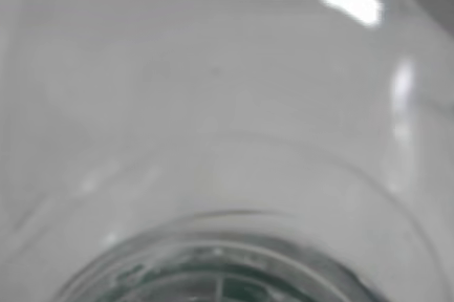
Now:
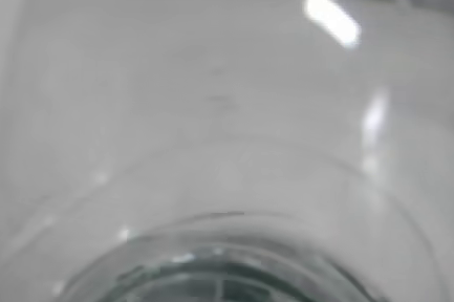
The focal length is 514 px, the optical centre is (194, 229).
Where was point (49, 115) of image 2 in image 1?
out of view
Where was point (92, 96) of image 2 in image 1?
out of view
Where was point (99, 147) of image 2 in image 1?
out of view
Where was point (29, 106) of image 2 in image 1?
out of view
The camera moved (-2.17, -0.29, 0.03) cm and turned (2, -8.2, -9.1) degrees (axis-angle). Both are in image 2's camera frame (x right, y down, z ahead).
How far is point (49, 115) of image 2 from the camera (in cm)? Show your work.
Match in image 1: out of view, so can't triangulate
Depth by eye ≈ 31.7 cm
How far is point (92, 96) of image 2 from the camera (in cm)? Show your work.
Match in image 1: out of view, so can't triangulate
Depth by eye ≈ 33.5 cm
